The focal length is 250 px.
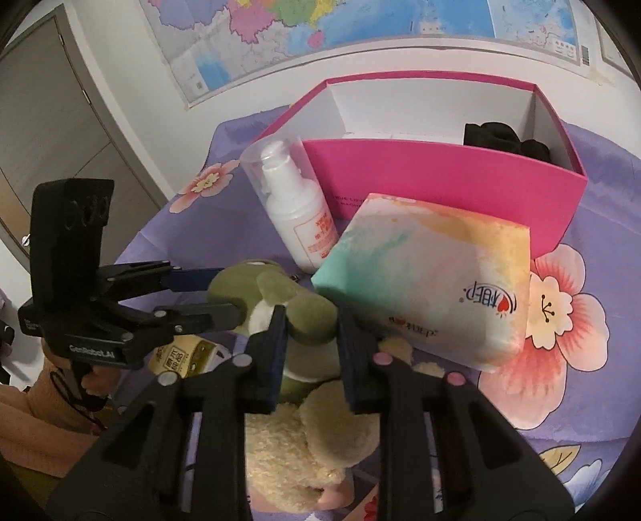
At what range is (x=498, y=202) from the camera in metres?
0.124

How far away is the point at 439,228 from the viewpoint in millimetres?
131

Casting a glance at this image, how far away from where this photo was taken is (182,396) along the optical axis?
0.200 ft

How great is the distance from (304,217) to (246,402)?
128 mm

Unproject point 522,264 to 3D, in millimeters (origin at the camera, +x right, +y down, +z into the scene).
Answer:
(116, 7, 98)

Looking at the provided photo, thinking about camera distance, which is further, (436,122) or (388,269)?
(436,122)

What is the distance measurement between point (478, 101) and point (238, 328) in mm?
335

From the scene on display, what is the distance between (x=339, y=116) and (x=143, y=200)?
51.86 inches

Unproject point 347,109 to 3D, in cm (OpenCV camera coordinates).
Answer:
(5.3, -20.7, 31.4)

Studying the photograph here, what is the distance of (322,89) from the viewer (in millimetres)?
282

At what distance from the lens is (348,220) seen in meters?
0.242

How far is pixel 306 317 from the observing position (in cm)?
10.5

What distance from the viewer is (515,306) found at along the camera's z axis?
87 mm

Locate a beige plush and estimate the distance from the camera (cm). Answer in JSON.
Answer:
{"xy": [313, 437], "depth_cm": 8.5}

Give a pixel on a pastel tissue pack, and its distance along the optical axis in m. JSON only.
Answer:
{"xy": [433, 281], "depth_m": 0.113}

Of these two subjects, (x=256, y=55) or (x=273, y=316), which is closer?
(x=273, y=316)

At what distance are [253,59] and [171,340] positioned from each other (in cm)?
50.5

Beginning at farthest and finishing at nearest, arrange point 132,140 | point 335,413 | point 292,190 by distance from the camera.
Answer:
point 132,140
point 292,190
point 335,413

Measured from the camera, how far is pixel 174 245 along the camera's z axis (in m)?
0.330
